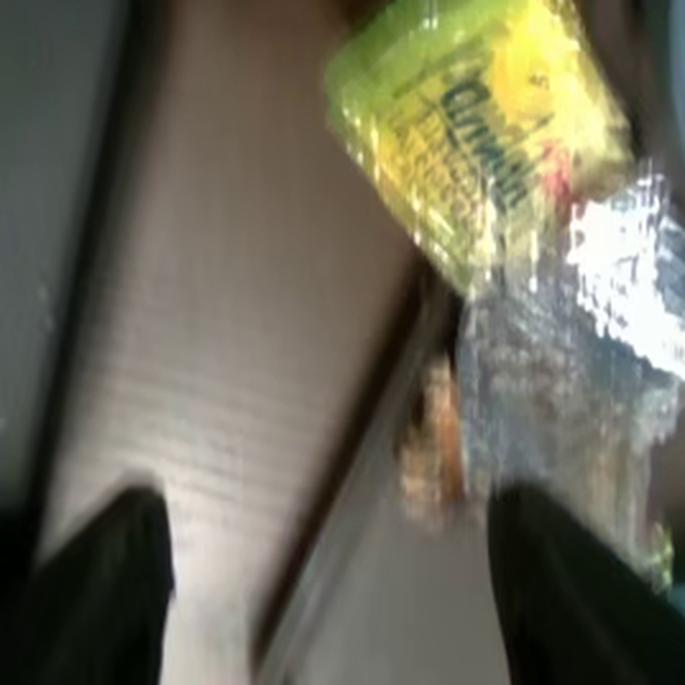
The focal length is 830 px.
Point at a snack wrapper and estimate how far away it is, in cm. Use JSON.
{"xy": [474, 108], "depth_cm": 18.7}
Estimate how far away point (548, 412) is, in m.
0.200
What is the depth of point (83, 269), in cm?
20.8
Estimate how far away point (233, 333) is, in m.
0.222
